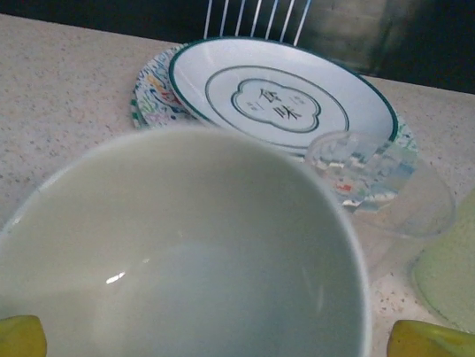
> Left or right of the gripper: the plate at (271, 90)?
Right.
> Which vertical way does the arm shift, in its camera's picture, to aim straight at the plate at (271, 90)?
Up.
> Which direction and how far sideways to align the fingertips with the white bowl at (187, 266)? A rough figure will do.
Left by 0.01 m.
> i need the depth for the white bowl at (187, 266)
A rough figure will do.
About 0.13 m.
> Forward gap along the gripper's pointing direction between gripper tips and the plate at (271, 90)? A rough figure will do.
About 0.28 m.
